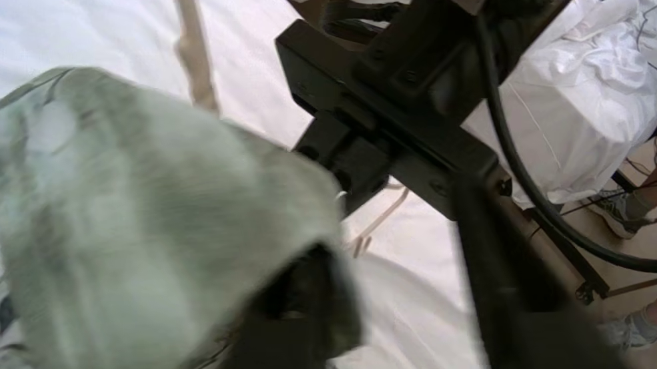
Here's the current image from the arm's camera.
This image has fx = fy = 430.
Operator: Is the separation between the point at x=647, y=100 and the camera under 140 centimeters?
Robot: Yes.
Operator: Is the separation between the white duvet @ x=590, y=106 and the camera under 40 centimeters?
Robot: No.
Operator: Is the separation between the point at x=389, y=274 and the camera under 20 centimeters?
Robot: No.
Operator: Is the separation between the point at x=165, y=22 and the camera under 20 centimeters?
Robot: No.
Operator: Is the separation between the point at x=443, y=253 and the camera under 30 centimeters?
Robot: No.
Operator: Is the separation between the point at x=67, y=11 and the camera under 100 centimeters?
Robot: Yes.
